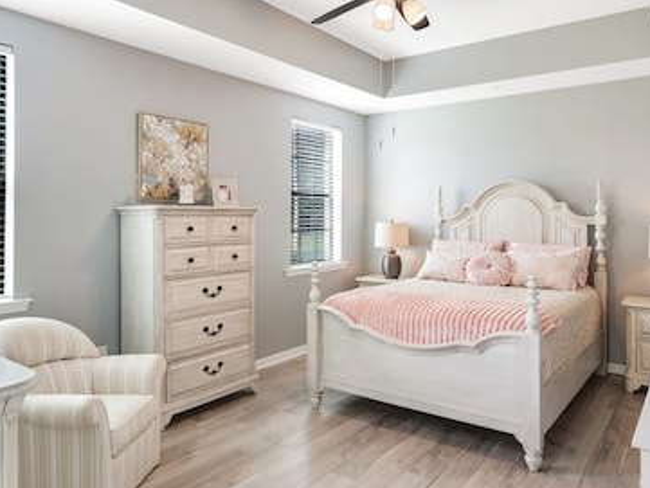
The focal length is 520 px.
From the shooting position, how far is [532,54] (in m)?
4.24

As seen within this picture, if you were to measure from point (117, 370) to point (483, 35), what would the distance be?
3751mm

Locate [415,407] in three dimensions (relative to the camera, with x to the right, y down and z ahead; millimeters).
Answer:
(541, 990, 3226)

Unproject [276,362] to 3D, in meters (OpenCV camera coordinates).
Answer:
(-0.44, 1.05, 4.66)

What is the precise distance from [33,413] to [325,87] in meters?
3.41

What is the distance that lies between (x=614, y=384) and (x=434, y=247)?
1.81 meters

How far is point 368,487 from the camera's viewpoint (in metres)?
2.61

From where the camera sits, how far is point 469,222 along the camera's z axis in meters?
5.05

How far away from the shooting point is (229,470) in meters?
2.73

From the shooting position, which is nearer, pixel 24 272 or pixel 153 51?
pixel 24 272

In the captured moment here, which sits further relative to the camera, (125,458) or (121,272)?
(121,272)

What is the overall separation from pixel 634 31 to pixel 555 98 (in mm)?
907

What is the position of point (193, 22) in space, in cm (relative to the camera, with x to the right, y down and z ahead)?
(-81, -137, 314)

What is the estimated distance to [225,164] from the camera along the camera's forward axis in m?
4.16

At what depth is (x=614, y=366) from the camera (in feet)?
14.6

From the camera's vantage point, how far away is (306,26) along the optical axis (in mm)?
4034

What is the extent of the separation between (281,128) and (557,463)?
3.30 metres

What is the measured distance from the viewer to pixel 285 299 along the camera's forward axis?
478cm

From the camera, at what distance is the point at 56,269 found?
3.12 m

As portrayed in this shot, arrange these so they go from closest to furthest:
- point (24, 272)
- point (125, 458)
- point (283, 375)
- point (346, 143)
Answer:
point (125, 458) → point (24, 272) → point (283, 375) → point (346, 143)

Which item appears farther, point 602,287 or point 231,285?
point 602,287

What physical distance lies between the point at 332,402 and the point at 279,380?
63 cm

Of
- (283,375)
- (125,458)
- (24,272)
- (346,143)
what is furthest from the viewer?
(346,143)
